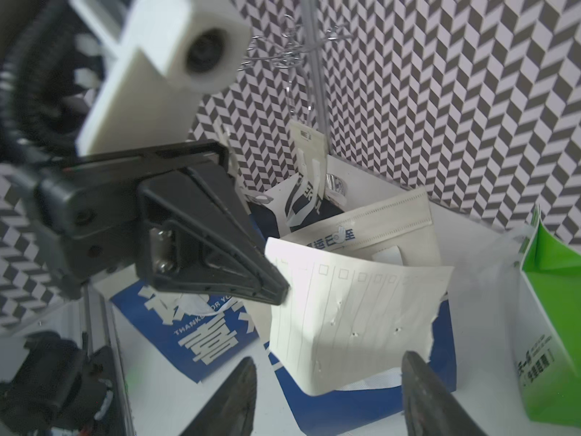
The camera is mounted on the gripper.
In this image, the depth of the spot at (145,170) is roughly 12.1 cm.
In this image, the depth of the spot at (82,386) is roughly 36.8 cm.
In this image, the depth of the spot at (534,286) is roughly 29.0 cm.
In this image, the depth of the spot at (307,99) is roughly 73.9 cm.
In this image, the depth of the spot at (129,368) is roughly 43.3 cm.
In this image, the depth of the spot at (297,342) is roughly 13.1 cm.
